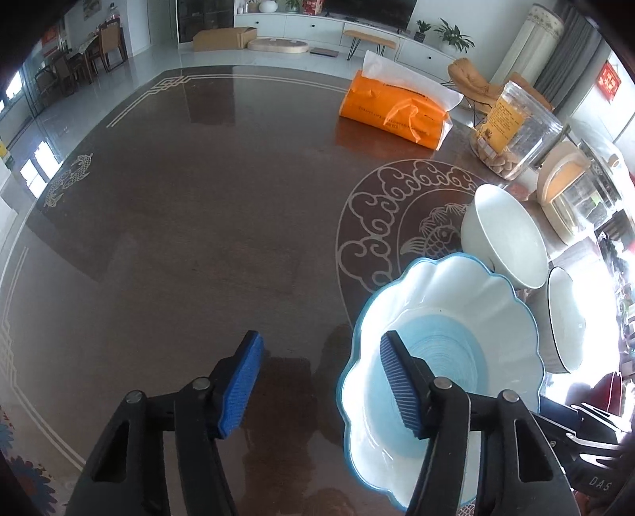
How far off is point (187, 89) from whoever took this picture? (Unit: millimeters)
279 millimetres

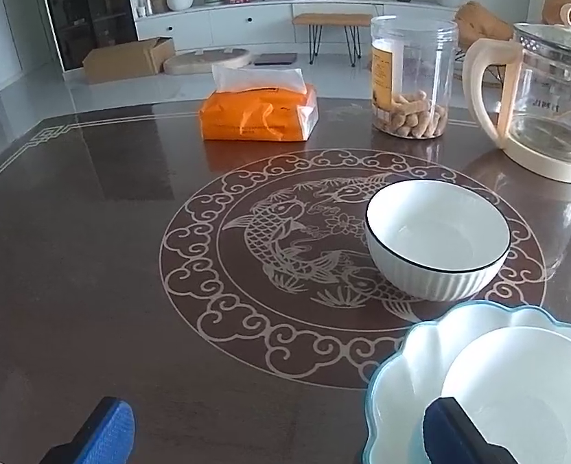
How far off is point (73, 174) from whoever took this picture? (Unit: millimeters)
536 millimetres

